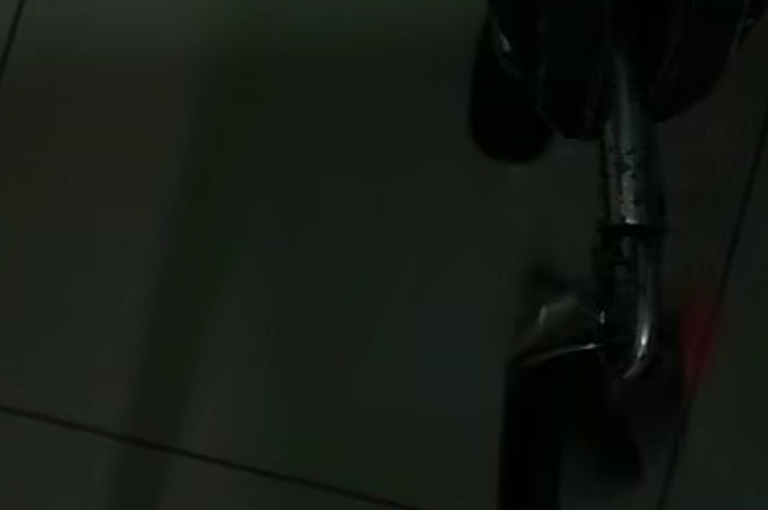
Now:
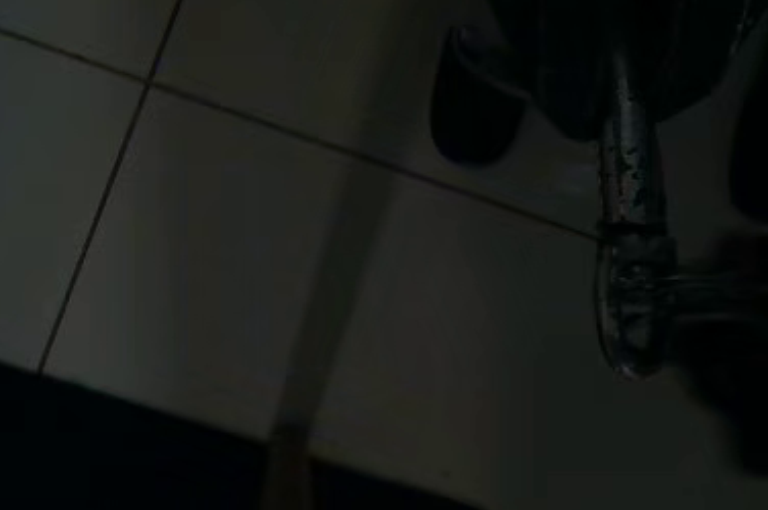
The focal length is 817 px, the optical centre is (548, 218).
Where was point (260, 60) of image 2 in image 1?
[23, 350]
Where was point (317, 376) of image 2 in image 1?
out of view
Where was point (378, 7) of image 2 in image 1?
[137, 289]
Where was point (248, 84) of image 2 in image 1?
[13, 375]
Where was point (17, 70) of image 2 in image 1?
out of view
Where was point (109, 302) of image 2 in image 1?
out of view
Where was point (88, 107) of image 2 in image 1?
out of view
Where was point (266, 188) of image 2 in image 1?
[40, 475]
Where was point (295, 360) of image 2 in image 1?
out of view
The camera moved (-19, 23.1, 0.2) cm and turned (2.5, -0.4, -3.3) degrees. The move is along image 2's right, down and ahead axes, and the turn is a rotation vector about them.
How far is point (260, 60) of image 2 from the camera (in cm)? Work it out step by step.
In image 1: (23, 350)
Lens distortion: small
Without the rotation = (23, 350) rotated by (-2.5, 0.4, 3.3) degrees = (20, 356)
Shift in y = 356 − 60 = 296 px
Pixels from centre = 356 − 218 = 138 px
Depth = (focal length × move down − pixels from centre × move ahead) / shift = (817 × 23.1 − 138 × 0.2) / 296 = (18872.7 − 27.6) / 296 = 18845.1 / 296 = 63.7 cm
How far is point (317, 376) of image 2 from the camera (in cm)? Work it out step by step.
In image 1: out of view, so can't triangulate
Depth ≈ 63.1 cm
